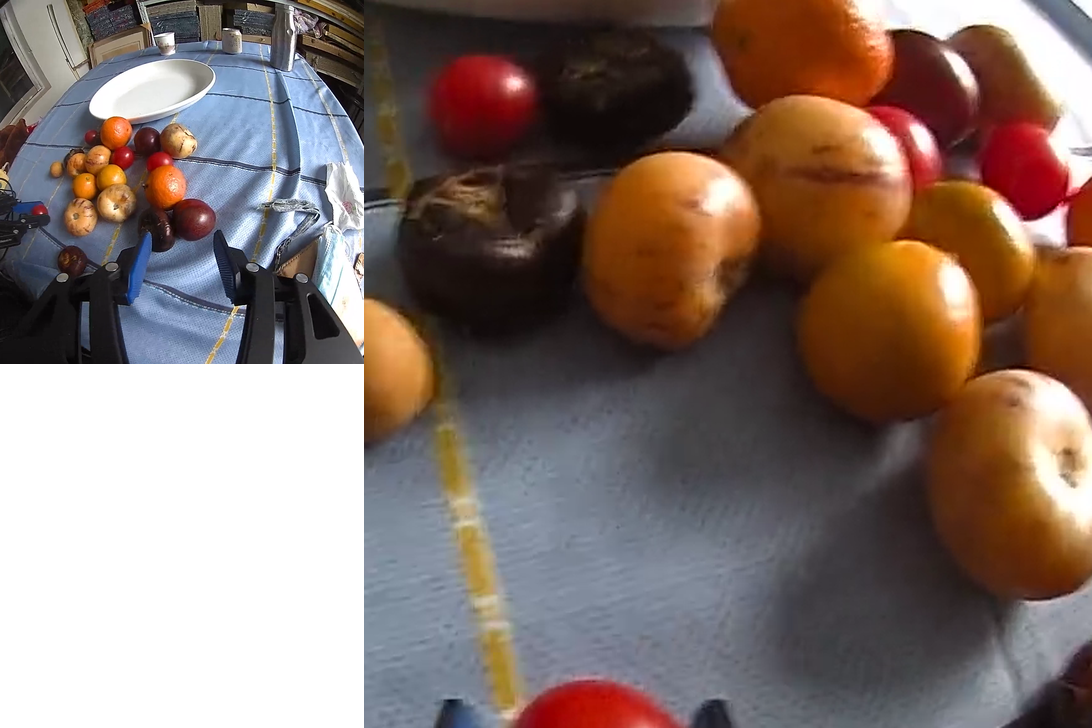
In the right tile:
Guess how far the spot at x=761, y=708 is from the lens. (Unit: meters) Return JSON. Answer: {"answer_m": 0.127}
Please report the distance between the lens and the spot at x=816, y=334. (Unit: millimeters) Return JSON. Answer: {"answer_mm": 154}
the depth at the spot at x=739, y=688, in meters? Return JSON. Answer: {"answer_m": 0.128}
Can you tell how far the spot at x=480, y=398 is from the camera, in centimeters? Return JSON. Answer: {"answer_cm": 14.6}
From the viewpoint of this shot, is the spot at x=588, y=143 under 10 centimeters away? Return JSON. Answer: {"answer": false}
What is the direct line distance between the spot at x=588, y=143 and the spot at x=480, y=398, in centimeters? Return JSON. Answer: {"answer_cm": 8.0}
